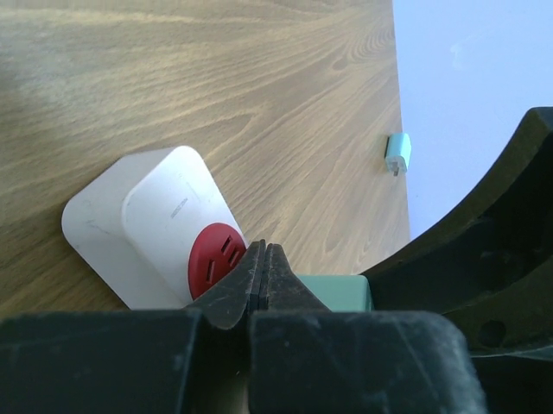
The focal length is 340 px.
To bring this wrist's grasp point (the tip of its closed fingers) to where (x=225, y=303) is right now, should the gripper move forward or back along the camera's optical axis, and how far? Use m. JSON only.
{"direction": "back", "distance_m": 0.067}

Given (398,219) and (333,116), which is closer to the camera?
(333,116)

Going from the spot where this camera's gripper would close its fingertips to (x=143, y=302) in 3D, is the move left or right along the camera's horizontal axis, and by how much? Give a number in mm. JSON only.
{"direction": "left", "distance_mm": 43}

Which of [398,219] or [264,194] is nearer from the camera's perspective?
[264,194]

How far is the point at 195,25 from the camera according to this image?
160mm

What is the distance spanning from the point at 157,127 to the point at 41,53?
4.7 cm

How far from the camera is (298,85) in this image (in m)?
0.250

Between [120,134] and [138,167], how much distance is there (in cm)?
2.6

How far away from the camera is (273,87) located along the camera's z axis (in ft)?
0.724

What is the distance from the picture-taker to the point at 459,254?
0.127 metres

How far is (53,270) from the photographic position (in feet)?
0.359

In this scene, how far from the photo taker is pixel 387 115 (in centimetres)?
48.2

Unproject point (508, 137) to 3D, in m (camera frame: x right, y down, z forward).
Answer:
(0.371, -0.120, 0.540)

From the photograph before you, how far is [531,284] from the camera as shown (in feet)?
0.284

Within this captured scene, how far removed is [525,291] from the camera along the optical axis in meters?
0.087

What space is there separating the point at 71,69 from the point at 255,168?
0.111 metres

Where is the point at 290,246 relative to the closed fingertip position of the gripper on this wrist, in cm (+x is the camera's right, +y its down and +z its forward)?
(1.4, 0.9, 9.9)

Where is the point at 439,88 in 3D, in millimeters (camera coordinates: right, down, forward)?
(261, -201, 545)

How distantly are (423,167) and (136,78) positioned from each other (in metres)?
0.585

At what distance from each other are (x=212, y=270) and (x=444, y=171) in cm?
59.0

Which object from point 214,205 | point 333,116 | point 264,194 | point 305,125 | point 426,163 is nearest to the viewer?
point 214,205

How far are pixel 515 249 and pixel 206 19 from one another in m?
0.169

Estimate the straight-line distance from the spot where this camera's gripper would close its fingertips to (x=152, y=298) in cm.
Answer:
5.2

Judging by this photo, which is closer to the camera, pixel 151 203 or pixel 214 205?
pixel 151 203

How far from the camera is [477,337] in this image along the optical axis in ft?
0.308

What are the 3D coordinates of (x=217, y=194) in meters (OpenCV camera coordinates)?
(-0.024, -0.007, 0.132)

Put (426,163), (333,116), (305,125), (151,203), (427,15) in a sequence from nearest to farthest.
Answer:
(151,203) < (305,125) < (333,116) < (427,15) < (426,163)
